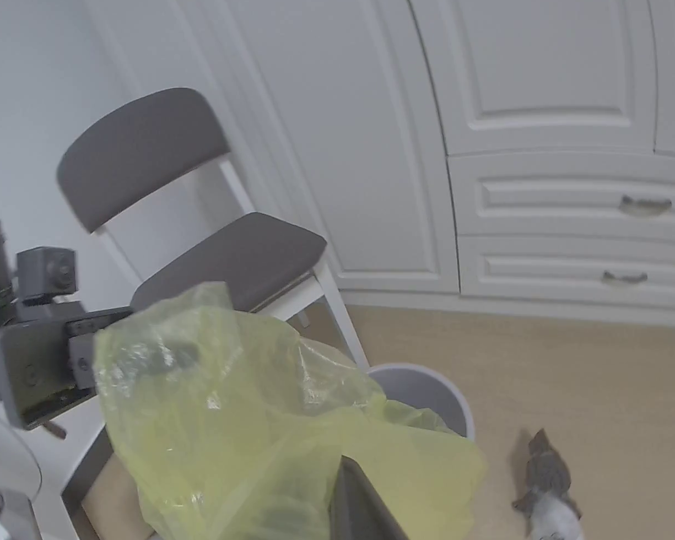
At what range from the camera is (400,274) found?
0.782 m

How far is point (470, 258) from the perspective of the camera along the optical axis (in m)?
0.657

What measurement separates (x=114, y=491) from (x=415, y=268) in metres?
1.186

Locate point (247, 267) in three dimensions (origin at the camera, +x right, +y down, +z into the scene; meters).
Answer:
(-0.142, -0.006, 0.445)

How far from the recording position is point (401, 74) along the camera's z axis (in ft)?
1.545

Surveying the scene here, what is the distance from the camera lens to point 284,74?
543 mm

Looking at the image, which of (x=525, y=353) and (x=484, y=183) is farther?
(x=525, y=353)

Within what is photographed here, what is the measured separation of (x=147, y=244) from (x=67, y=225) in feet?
1.018

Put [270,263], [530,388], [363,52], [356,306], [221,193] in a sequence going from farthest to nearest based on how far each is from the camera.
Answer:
[356,306]
[221,193]
[530,388]
[363,52]
[270,263]

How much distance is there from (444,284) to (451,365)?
21.1 cm

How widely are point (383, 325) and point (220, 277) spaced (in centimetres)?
54.1

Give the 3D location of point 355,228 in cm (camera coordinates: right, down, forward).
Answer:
(4.6, -10.8, 74.3)

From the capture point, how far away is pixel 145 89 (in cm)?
66.9

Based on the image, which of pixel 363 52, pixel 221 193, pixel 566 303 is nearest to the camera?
pixel 363 52

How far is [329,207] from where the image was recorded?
2.407 feet

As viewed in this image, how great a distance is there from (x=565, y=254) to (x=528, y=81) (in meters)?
0.361

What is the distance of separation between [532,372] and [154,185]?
3.149ft

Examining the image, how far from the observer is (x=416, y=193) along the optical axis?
613mm

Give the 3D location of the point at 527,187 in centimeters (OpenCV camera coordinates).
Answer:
(36.9, -16.9, 50.1)

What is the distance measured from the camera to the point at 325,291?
1.566 ft

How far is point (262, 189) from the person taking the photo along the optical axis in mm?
776

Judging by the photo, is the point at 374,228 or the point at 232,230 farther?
the point at 374,228

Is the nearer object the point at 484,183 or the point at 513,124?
the point at 513,124
